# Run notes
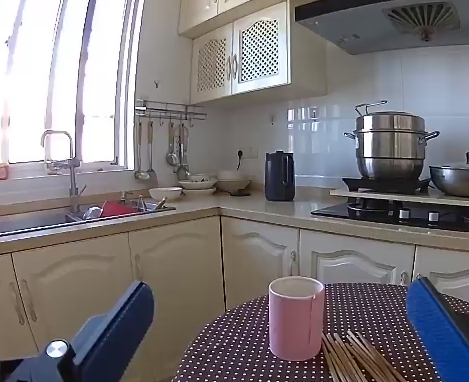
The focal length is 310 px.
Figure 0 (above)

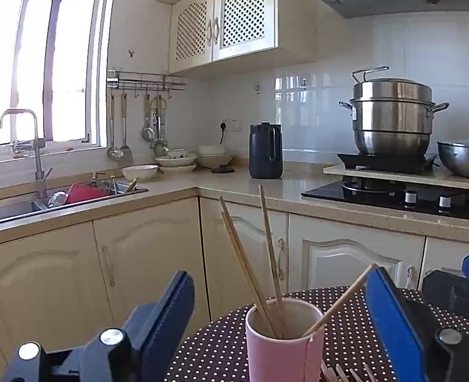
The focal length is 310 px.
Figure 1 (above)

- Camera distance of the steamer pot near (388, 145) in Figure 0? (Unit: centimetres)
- It's about 98.0 cm away.
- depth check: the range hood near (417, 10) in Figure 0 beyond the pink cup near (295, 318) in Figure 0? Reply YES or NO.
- YES
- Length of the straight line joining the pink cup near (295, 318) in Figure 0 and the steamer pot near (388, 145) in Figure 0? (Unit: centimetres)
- Just about 81.2 cm.
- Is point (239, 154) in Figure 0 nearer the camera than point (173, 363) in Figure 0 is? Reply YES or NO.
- NO
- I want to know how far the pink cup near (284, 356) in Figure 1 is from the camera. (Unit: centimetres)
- Roughly 26.2 cm.
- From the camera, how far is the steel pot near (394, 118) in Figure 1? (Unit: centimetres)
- Estimated at 82.5 cm.
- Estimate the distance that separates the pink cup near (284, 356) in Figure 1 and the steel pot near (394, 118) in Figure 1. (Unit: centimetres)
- That's roughly 80.7 cm.
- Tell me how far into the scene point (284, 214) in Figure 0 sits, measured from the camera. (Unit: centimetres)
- About 111.2 cm.
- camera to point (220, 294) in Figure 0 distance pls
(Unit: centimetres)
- It's 134.7 cm away.
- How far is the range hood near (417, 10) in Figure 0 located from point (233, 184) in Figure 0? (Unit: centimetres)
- It comes to 132.0 cm.
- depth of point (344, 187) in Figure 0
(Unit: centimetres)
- Point (344, 187) in Figure 0 sits about 152.5 cm away.
